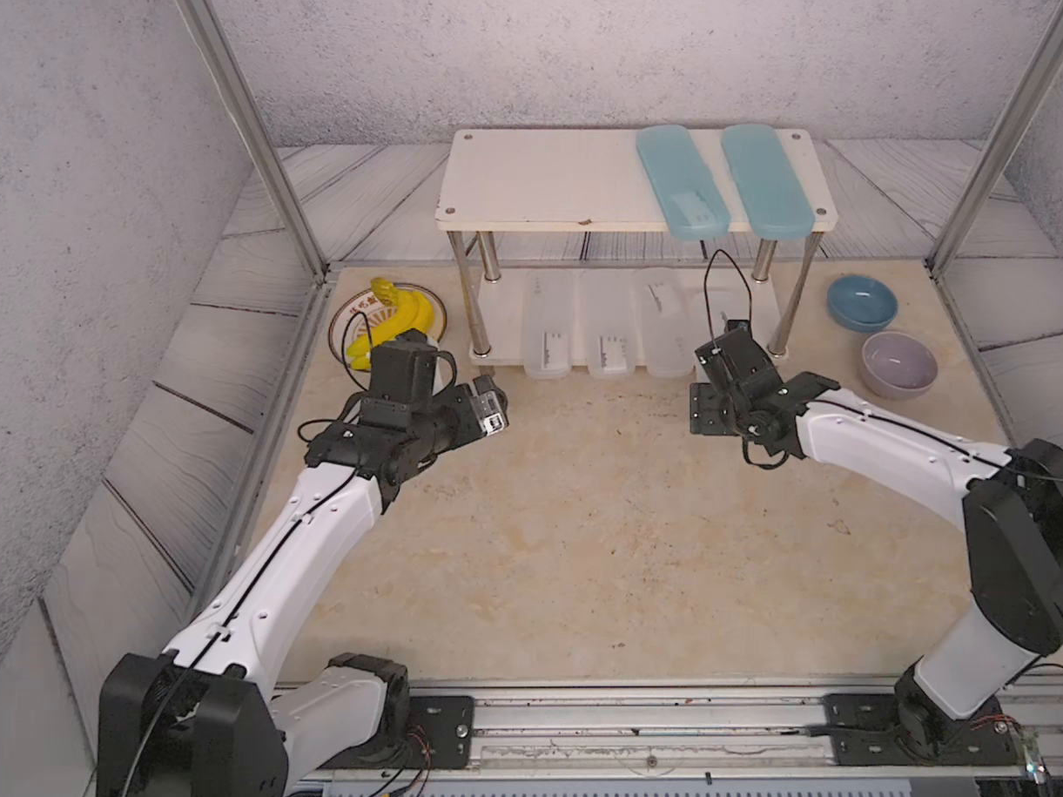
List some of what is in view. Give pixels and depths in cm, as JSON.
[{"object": "aluminium mounting rail", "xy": [788, 744], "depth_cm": 74.4}, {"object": "purple ceramic bowl", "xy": [898, 366], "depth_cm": 105.1}, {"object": "white two-tier shelf", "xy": [568, 260], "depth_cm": 127.2}, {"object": "blue ceramic bowl", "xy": [860, 302], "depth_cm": 114.8}]
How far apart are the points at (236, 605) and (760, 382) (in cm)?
51.4
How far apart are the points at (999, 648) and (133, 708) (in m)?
0.619
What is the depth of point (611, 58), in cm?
97.7
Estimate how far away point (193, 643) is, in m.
0.422
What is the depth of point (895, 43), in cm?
95.7
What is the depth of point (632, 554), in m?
0.888
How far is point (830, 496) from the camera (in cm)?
93.9
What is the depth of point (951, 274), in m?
1.250
